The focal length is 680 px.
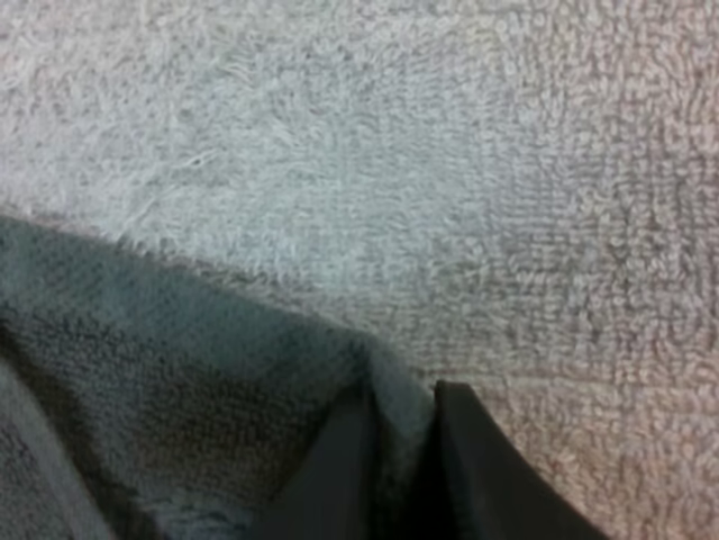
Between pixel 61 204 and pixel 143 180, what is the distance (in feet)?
0.060

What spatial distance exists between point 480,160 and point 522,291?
2.4 cm

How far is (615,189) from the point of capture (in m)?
0.116

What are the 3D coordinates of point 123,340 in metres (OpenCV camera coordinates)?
(-0.047, 0.012, 0.133)

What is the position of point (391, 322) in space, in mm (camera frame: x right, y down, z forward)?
(4, 8, 126)

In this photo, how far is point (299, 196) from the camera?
0.126 m

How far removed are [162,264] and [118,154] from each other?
2.3 cm

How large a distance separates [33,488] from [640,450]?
11.7 cm

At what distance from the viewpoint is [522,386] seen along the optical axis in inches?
4.87

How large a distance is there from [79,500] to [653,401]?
0.361 ft

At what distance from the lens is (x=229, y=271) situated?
131 millimetres

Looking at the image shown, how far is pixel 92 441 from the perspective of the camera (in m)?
0.136

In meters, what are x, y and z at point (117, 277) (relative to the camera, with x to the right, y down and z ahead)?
(-0.049, -0.001, 0.134)

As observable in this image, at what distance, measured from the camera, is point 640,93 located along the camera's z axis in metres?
0.113

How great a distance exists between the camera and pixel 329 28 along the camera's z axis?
0.396 feet

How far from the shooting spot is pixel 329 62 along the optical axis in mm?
121

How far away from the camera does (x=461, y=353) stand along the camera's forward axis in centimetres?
12.5
